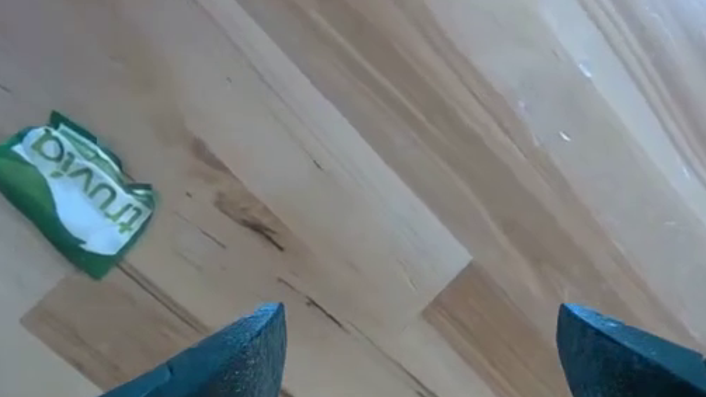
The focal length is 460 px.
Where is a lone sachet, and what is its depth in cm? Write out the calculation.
Position in the image: (69, 192)
Opposite edges: (19, 132), (131, 244)
Span in the image = sqrt((131 - 19)^2 + (244 - 132)^2) = 158 px
Real span: about 5.1 cm
Distance = focal length * real span / span in the image = 460 * 5.1 / 158 = 14.8 cm
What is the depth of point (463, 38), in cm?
17.8
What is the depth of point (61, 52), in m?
0.153
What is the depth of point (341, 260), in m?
0.175
